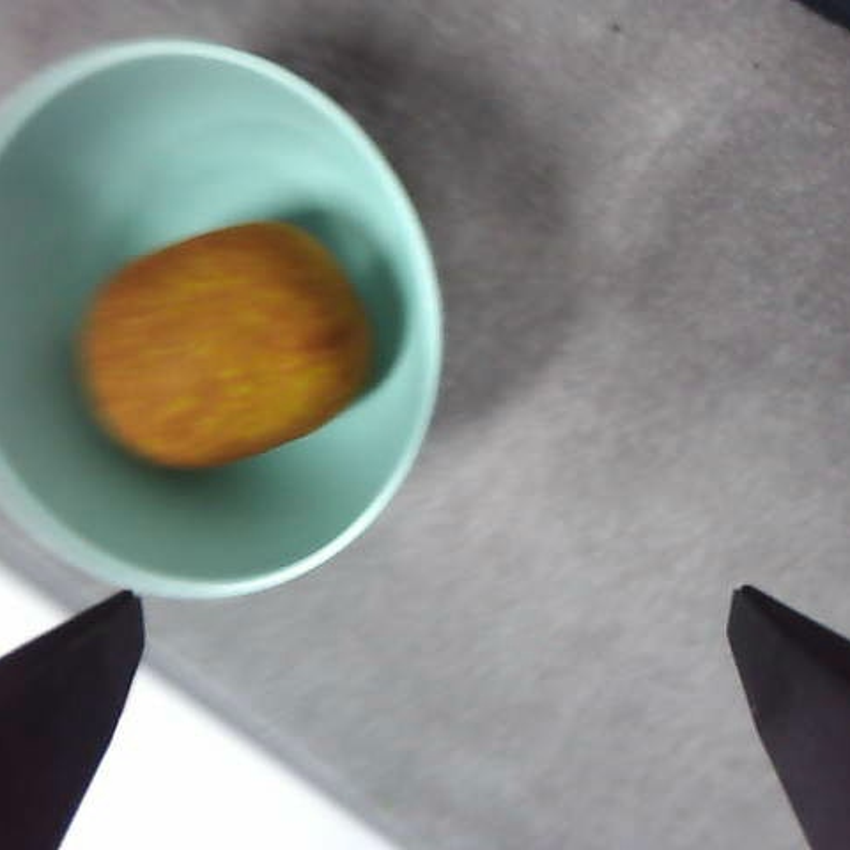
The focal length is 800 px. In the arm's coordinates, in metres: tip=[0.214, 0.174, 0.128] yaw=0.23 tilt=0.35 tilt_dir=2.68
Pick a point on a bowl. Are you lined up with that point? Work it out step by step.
Bowl: pixel (16, 177)
Going straight down, the gripper lands at: (537, 477)
Offset right in the picture ≈ -0.117 m
Offset up in the picture ≈ 0.076 m
Picture right, in the arm's axes = (cos(yaw), sin(yaw)) = (cos(0.23), sin(0.23)) = (0.974, 0.228)
Picture up, in the arm's axes = (-sin(yaw), cos(yaw)) = (-0.228, 0.974)
Move = offset right · picture right + offset up · picture up = -0.117 · (0.974, 0.228) + 0.076 · (-0.228, 0.974) = (-0.131, 0.047) m
Target = tip + move = (0.214, 0.174) + (-0.131, 0.047) = (0.083, 0.221) m
Distance to move = √((-0.131)² + 0.047²) = 0.139 m
Lined up (within 0.02 m)? 0.139 ≥ 0.02, so no
